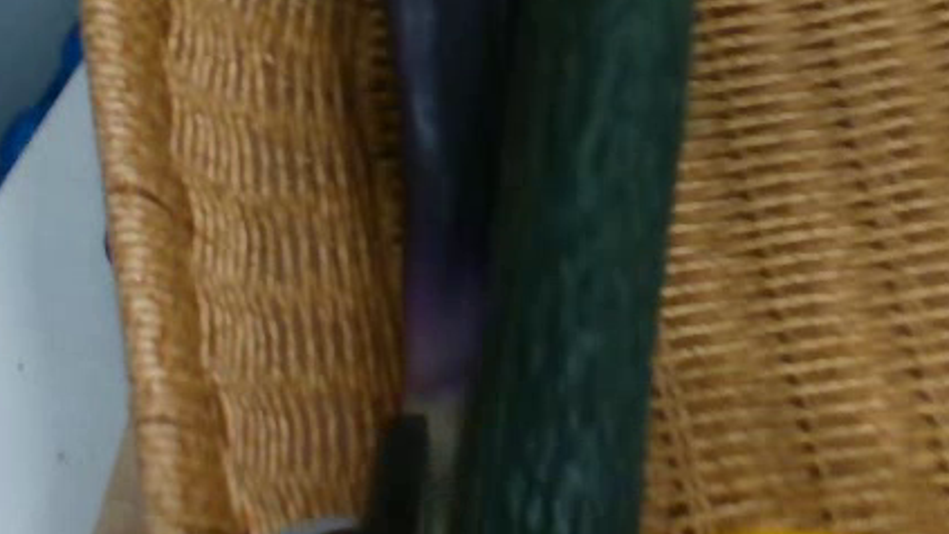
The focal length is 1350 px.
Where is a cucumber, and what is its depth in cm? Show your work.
Position in the image: (595, 167)
Opposite edges: (504, 161), (676, 178)
Apparent size = sqrt((676 - 504)**2 + (178 - 161)**2) = 173 px
True size ~ 3.5 cm
Distance from the camera = focal length * true size / apparent size = 1350 * 3.5 / 173 = 27.3 cm
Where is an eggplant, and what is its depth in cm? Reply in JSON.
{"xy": [438, 57], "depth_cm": 30.2}
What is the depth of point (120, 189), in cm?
26.2
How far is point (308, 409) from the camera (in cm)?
30.0
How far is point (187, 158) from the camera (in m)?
0.289
